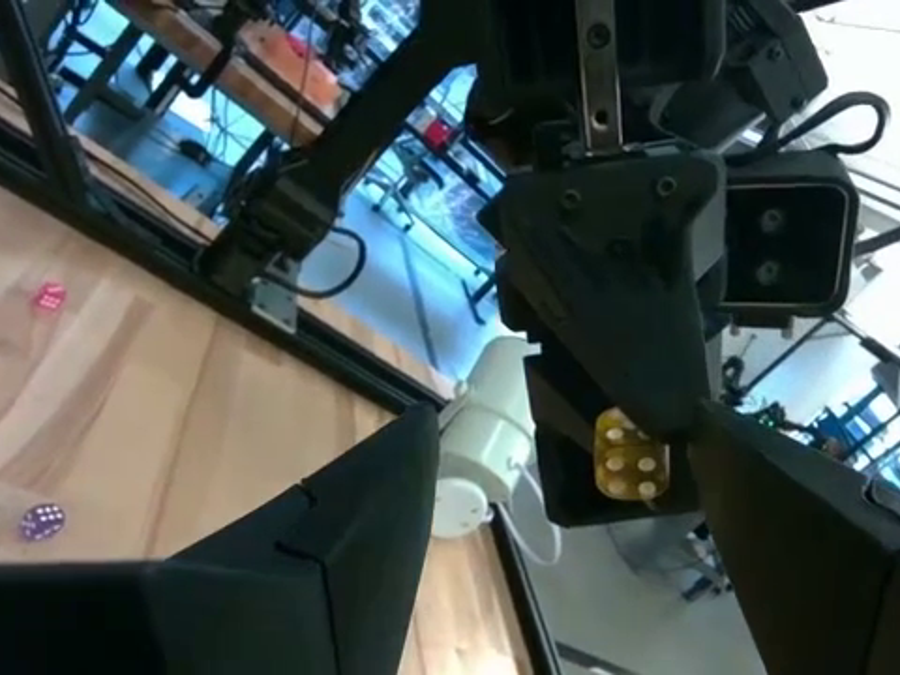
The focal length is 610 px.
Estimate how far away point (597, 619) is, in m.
2.656
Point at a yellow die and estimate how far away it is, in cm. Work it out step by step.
Pixel: (632, 460)
Edge pixels: (630, 420), (630, 501)
Size in pixels = 501 - 420 = 81 px
Actual size ≈ 1.5 cm
Distance = focal length * actual size / size in pixels = 610 * 1.5 / 81 = 11.3 cm
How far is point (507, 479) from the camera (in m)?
0.593
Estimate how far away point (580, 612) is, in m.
2.600
